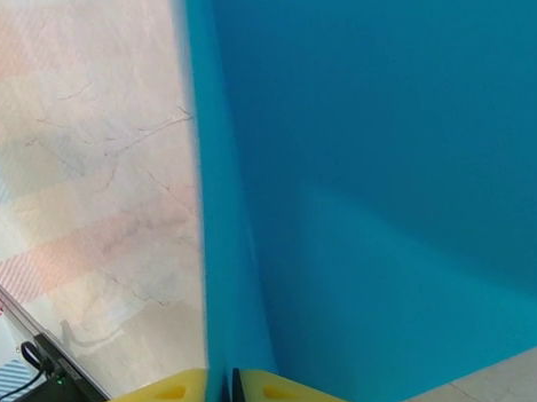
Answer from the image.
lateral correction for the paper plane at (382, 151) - right
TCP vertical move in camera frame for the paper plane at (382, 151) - up
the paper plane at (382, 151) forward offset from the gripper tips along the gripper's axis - 3.5 cm
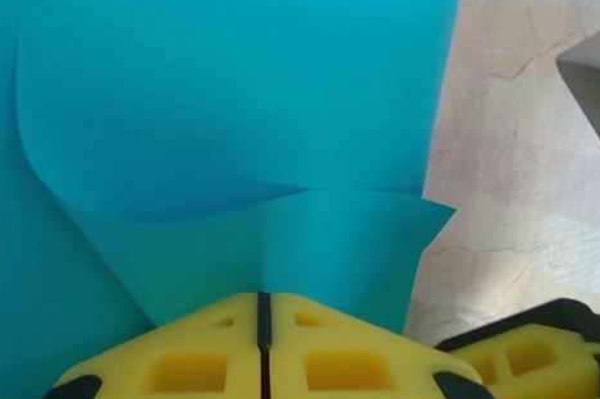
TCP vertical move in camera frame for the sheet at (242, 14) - up
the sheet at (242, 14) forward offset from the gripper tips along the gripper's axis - 1.0 cm
